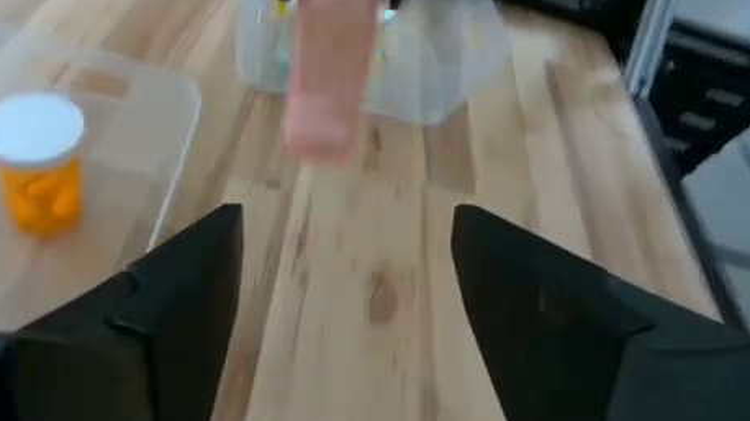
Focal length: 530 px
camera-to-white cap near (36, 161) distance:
237 mm
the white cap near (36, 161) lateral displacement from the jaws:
133 mm to the left
